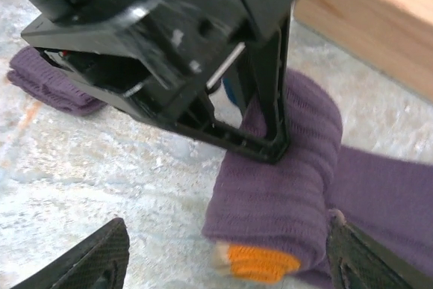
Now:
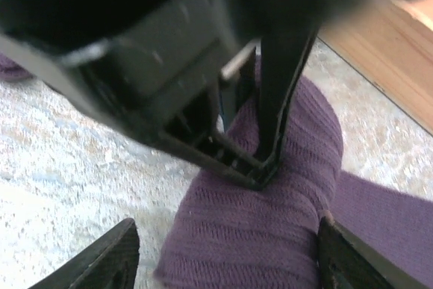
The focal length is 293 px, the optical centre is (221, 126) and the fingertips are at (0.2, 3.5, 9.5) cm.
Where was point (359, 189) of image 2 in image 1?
[366, 161]
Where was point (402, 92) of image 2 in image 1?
[409, 76]
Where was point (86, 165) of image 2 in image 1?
[143, 170]
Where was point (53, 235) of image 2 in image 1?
[126, 221]
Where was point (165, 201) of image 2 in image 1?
[204, 190]
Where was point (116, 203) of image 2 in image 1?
[167, 195]
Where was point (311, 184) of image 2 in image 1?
[315, 155]
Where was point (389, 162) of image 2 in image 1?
[399, 140]
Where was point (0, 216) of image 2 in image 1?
[90, 210]
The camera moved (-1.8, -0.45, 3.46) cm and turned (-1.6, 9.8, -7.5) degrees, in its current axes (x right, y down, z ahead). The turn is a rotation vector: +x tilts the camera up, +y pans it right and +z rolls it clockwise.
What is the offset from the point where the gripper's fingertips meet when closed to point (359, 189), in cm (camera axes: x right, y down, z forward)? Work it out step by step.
Same point in image 1: (366, 161)
Lens distortion: small
With the camera's turn undone = (366, 161) rotated by (1.6, -9.8, 7.5) degrees = (303, 165)
Disparity in x = 303 - 359 = -56 px
Pixels from centre = 303 - 221 = 82 px
Depth = (focal length * move right - pixels from centre * move ahead) / disparity = (293 * (-1.8) - 82 * 3.46) / (-56) = (-527.4 - 283.72) / (-56) = -811.12 / (-56) = 14.5 cm
Right of the camera = (x - centre x) * depth / focal length = (359 - 221) * 14.5 / 293 = 6.8 cm
Down from the camera = (y - centre y) * depth / focal length = (189 - 126) * 14.5 / 293 = 3.1 cm
Offset = (right, down, depth) - fingertips = (6.8, 3.1, 14.5) - (0.2, 3.5, 9.5) = (6.6, -0.4, 5.0) cm
Would closing now pinch that exact spot? no
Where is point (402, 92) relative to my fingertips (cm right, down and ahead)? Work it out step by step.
Same point in image 1: (409, 76)
Lens distortion: small
With the camera's turn undone = (409, 76) rotated by (1.6, -9.8, 7.5) degrees = (350, 92)
Disparity in x = 350 - 402 = -52 px
Pixels from centre = 350 - 221 = 129 px
Depth = (focal length * move right - pixels from centre * move ahead) / disparity = (293 * (-1.8) - 129 * 3.46) / (-52) = (-527.4 - 446.34) / (-52) = -973.74 / (-52) = 18.7 cm
Right of the camera ~ 11.7 cm
Down from the camera ~ -2.2 cm
Offset = (right, down, depth) - fingertips = (11.7, -2.2, 18.7) - (0.2, 3.5, 9.5) = (11.5, -5.7, 9.2) cm
Would closing now pinch that exact spot? no
